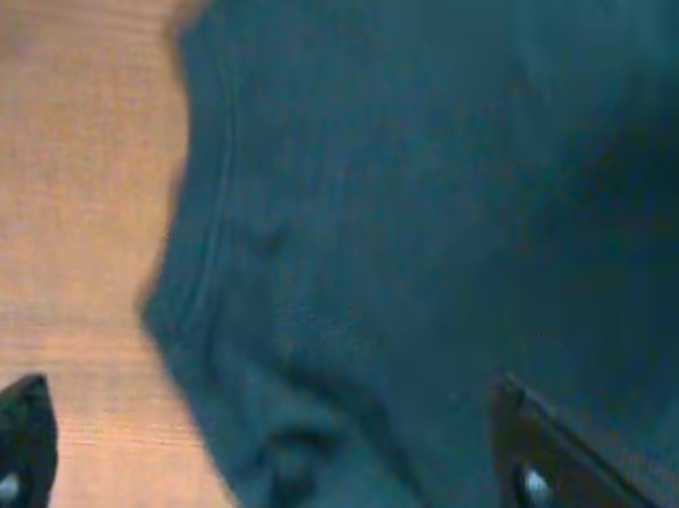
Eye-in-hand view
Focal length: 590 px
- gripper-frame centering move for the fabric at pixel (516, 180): 13 cm right / 5 cm down
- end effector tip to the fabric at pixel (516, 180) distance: 25 cm
